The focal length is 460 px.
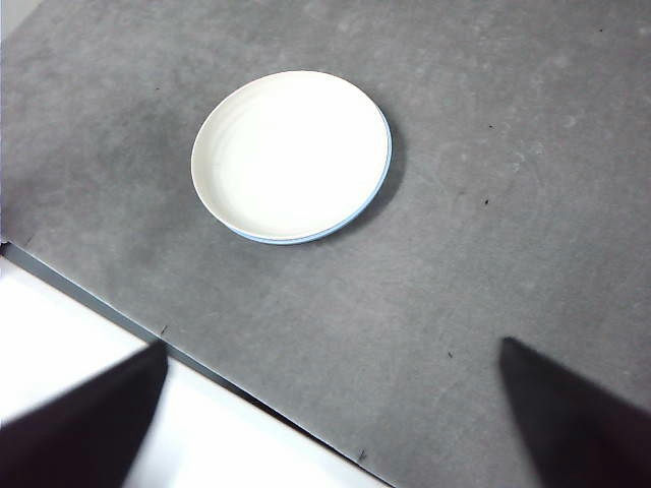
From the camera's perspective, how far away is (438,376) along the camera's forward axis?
0.374m

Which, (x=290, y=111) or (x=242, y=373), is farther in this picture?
(x=290, y=111)

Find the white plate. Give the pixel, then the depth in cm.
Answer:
(290, 154), 48.7 cm

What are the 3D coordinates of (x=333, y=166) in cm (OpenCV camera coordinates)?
(-0.1, -7.9, 47.1)

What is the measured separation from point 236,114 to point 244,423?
1.086 ft

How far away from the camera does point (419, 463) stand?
0.351 m

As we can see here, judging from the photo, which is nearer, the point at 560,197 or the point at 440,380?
the point at 440,380

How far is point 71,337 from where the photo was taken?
1.517 ft

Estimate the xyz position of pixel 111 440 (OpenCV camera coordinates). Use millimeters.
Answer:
(-47, 42, 97)

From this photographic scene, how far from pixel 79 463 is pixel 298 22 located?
59.7cm

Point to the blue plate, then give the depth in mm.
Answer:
(372, 191), 441 mm

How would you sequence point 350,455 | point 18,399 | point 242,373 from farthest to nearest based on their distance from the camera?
point 18,399, point 242,373, point 350,455

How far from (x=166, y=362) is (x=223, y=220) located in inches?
12.91

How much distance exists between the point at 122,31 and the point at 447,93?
0.475 metres

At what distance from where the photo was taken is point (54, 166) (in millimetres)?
569

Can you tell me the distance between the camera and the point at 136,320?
455 mm

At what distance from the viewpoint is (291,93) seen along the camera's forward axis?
51.4cm

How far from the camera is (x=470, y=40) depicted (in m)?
0.516

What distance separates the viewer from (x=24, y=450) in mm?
73
